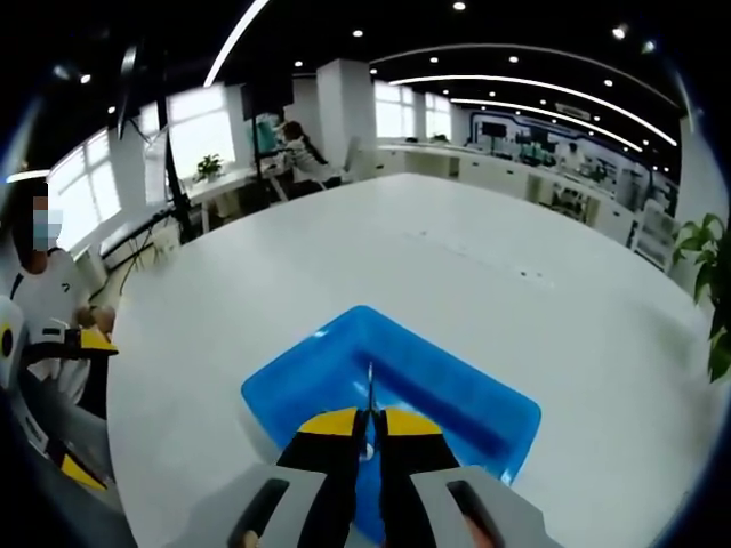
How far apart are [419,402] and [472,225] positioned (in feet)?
1.385

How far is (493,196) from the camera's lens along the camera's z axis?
2.272 ft

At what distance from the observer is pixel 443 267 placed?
34.3cm

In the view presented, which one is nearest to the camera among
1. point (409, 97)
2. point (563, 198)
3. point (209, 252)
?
point (209, 252)

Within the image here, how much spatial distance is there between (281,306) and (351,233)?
0.225m

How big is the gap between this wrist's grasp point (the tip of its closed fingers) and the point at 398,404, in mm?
64

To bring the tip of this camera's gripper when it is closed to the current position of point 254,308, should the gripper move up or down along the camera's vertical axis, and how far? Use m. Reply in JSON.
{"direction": "up", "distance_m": 0.042}

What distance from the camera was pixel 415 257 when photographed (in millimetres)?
370

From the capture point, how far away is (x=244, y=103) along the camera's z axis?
4.204 feet

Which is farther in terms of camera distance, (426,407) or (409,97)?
(409,97)

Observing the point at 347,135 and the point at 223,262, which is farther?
the point at 347,135

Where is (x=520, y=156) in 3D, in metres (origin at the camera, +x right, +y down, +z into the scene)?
(3.224, -2.892, 3.779)

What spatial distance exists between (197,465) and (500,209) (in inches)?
30.98

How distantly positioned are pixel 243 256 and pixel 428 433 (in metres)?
0.437

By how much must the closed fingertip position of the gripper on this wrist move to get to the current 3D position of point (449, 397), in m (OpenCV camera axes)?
(0.058, 0.018, 0.040)

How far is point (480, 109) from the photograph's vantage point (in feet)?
13.920

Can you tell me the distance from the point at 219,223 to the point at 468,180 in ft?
8.479

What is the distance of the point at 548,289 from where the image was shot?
290mm

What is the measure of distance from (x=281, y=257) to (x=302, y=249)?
41mm

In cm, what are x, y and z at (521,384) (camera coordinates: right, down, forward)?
(14.3, 8.5, 18.2)

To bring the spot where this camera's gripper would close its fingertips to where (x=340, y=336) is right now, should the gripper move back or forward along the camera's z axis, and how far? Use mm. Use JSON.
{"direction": "forward", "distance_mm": 71}

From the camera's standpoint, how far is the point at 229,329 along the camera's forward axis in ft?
0.845

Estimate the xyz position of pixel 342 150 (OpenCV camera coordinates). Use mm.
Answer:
(-431, -2373, 3497)

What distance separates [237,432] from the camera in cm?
15.8

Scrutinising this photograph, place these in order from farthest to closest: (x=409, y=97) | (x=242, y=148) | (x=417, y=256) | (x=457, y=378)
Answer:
(x=409, y=97) → (x=242, y=148) → (x=417, y=256) → (x=457, y=378)

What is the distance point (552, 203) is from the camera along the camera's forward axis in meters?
2.935
